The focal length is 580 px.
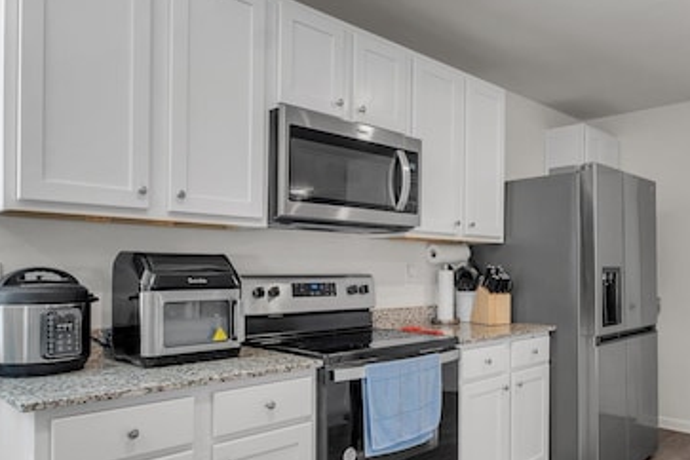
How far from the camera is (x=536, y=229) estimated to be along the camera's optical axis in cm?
324

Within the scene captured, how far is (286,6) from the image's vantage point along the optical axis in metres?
2.42

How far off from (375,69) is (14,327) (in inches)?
69.8

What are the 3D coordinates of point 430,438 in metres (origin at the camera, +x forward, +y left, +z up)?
(2.37, -0.37, -0.89)

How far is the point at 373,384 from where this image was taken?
84.7 inches

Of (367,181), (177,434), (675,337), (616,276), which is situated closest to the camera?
(177,434)

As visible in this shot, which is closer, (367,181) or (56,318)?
(56,318)

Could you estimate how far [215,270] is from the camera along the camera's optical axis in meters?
2.05

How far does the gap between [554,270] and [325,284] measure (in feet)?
4.34

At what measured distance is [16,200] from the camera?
1821mm

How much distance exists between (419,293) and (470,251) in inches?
20.7

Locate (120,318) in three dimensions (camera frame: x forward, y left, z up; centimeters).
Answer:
(202, 73, -30)

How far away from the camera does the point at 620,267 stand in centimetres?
319

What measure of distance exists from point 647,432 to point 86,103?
3449 millimetres

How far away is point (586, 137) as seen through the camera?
13.4 feet

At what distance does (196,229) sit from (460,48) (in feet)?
6.08

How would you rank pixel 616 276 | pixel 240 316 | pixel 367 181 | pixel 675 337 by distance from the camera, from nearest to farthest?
pixel 240 316 → pixel 367 181 → pixel 616 276 → pixel 675 337

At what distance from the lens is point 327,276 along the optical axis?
282cm

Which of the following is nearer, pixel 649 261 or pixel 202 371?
pixel 202 371

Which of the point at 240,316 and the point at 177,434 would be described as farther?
the point at 240,316

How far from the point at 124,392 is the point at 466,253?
249 centimetres

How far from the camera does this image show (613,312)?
3128 millimetres

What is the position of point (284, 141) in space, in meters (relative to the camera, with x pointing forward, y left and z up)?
(2.31, 0.22, 0.33)
